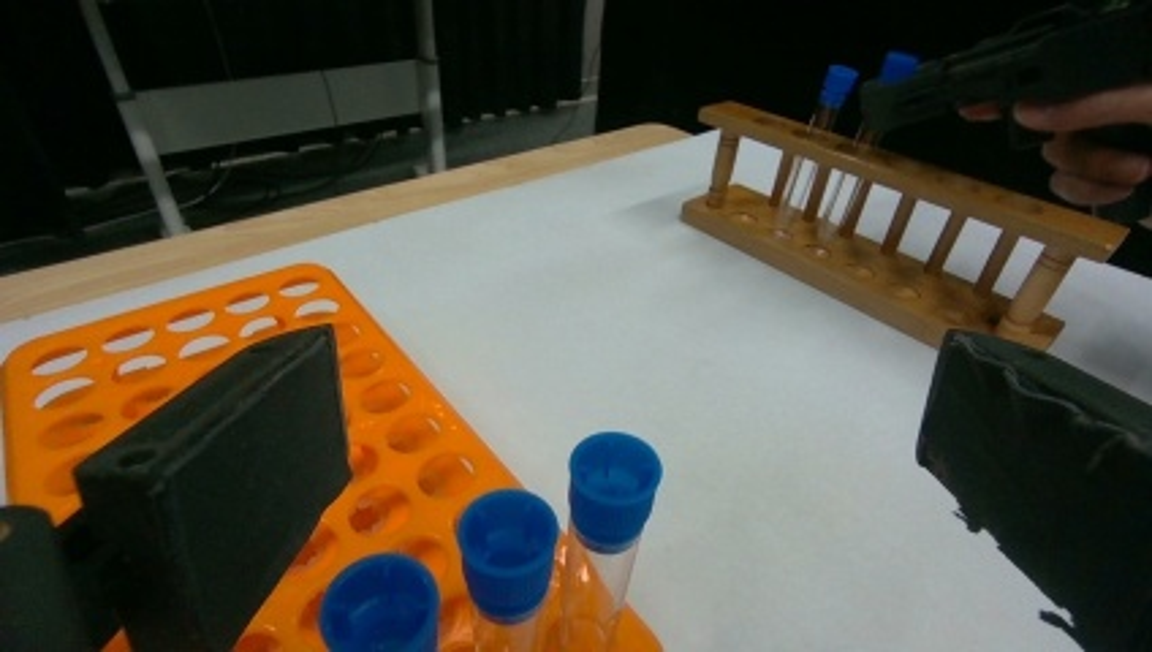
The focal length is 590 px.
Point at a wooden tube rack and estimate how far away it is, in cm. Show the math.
Location: (895, 286)
Endpoints: (712, 184), (1054, 294)
Apparent size = √((1054 − 712)² + (294 − 184)²) = 359 px
Real size ≈ 21.4 cm
Distance = focal length × real size / apparent size = 590 × 21.4 / 359 = 35.2 cm
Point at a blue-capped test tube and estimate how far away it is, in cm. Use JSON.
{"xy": [612, 465], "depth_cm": 10.8}
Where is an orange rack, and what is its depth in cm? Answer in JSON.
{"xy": [91, 376], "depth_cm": 21.7}
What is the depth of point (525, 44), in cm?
240.4
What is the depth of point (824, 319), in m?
0.358
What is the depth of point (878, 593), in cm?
21.6
